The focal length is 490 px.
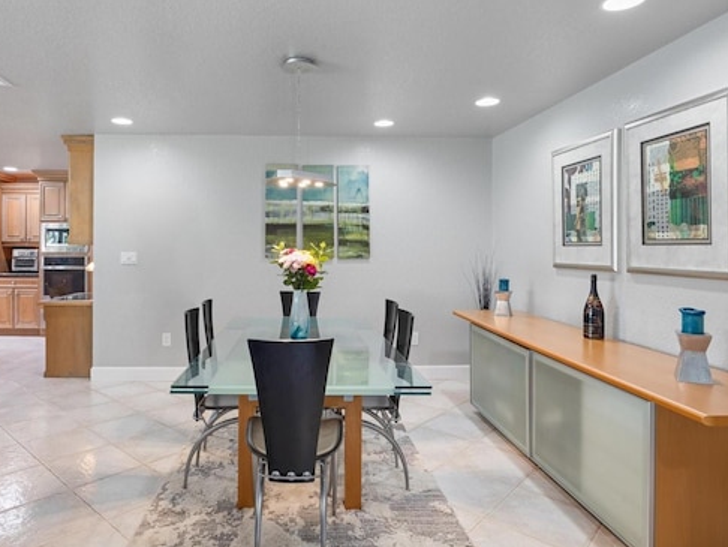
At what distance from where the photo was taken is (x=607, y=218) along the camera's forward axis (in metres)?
3.15

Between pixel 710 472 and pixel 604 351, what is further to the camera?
pixel 604 351

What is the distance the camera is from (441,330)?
5.03 metres

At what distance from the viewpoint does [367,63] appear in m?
2.93

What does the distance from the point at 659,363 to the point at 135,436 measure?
328cm

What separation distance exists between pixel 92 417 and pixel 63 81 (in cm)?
250

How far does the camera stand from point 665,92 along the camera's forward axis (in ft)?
8.83

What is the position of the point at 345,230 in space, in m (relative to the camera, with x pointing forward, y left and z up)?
(4.90, 0.20, 0.44)

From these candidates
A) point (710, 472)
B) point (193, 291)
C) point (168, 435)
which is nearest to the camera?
point (710, 472)

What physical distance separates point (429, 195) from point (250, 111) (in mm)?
1964

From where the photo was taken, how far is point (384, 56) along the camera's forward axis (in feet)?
9.27

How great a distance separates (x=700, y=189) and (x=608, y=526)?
165 centimetres

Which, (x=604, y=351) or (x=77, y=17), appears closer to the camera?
(x=77, y=17)

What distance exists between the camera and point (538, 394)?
117 inches

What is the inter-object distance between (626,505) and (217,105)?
3611 millimetres

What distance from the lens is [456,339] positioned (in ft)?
16.6

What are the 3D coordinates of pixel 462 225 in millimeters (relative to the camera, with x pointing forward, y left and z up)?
(5014, -983, 490)

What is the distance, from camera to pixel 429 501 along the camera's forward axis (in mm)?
2637

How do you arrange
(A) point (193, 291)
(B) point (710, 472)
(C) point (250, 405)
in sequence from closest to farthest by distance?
(B) point (710, 472), (C) point (250, 405), (A) point (193, 291)

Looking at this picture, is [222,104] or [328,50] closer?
[328,50]

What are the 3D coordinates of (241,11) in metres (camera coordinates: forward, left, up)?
(2.24, 0.58, 1.23)

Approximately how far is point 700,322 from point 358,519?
1778 mm

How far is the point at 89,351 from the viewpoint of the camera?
4909mm
